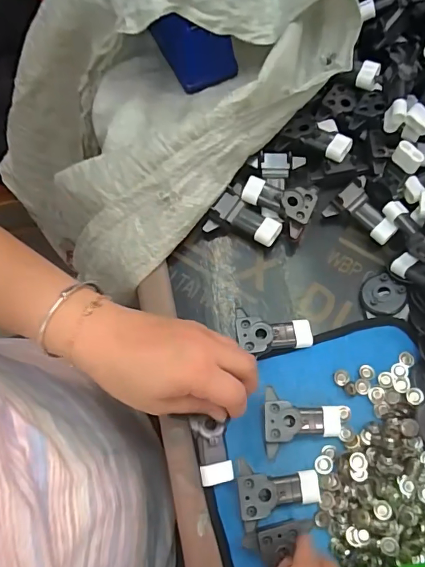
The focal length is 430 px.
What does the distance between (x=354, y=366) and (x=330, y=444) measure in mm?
72

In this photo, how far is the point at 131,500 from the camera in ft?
1.178

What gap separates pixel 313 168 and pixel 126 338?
25.4 centimetres

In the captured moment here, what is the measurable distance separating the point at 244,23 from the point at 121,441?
408mm

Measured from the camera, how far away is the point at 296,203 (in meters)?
0.406

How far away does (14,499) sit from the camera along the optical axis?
27.0 cm

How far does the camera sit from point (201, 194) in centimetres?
40.5

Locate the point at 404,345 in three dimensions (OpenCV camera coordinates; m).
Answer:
(0.172, 0.056, 0.364)

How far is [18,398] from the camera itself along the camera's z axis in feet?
1.119

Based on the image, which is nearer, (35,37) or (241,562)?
(241,562)

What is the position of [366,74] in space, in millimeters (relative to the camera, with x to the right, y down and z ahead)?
(152, -200, 428)

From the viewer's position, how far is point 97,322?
30.7 cm

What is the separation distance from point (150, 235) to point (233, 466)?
21.3 cm

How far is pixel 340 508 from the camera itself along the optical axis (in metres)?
0.317

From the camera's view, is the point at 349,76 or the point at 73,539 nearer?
the point at 73,539

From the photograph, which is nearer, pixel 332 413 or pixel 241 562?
pixel 241 562

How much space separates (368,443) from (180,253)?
0.798 ft

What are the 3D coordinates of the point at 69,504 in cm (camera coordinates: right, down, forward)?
(-10.3, 16.2, 31.2)

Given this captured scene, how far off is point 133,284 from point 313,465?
22.8cm

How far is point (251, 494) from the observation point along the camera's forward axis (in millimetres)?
312

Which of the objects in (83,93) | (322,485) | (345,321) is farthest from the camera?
(83,93)

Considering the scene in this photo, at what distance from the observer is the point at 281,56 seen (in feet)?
1.326

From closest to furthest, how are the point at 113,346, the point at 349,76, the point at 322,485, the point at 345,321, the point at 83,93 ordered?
the point at 113,346 < the point at 322,485 < the point at 345,321 < the point at 349,76 < the point at 83,93
